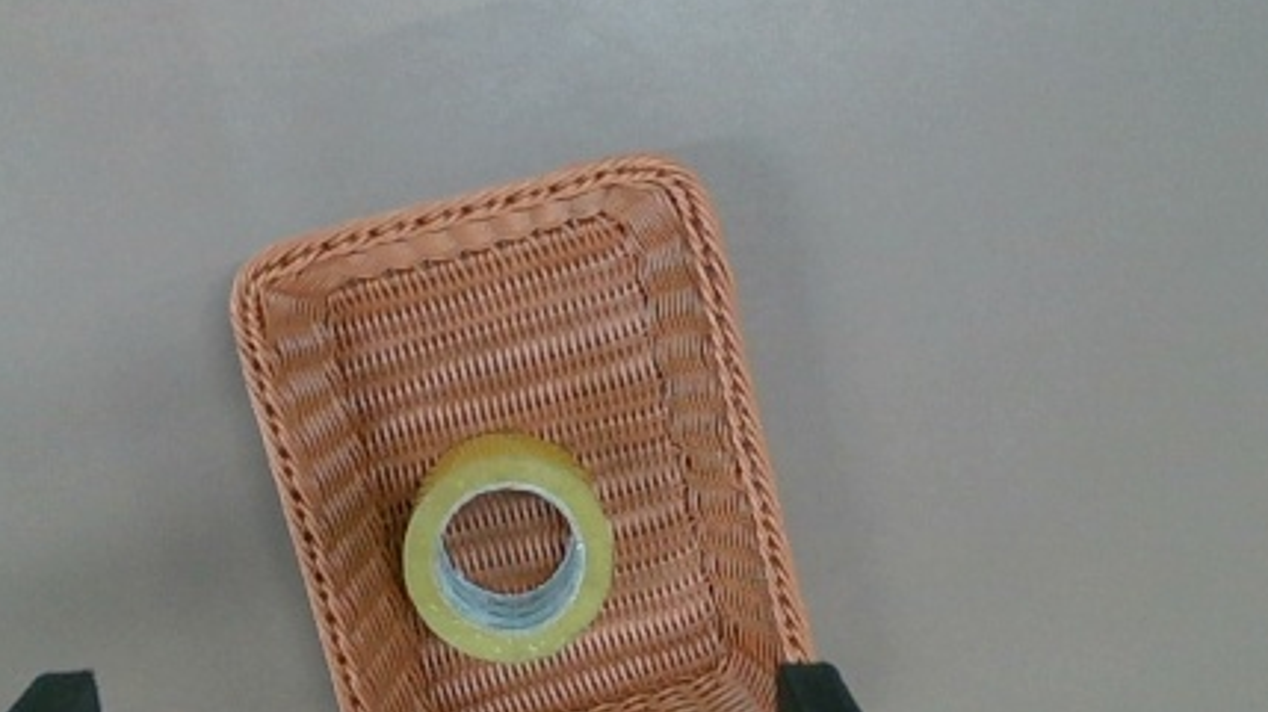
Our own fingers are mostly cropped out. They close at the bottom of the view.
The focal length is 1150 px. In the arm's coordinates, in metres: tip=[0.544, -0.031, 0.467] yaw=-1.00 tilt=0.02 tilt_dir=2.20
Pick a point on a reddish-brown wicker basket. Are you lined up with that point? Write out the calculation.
Reddish-brown wicker basket: pixel (294, 447)
Where the gripper would land: (502, 282)
Gap right in the picture ≈ -0.105 m
Gap up in the picture ≈ -0.077 m
Picture right, in the arm's axes = (cos(yaw), sin(yaw)) = (cos(-1.00), sin(-1.00)) = (0.540, -0.841)
Picture up, in the arm's axes = (-sin(yaw), cos(yaw)) = (0.841, 0.540)
Move = gap right × picture right + gap up × picture up = -0.105 × (0.540, -0.841) + (-0.077) × (0.841, 0.540) = (-0.121, 0.047) m
Goal = tip + move = (0.544, -0.031) + (-0.121, 0.047) = (0.423, 0.016) m
Length of the move = √((-0.121)² + 0.047²) = 0.130 m
Lined up (within 0.02 m)? 0.130 ≥ 0.02, so no
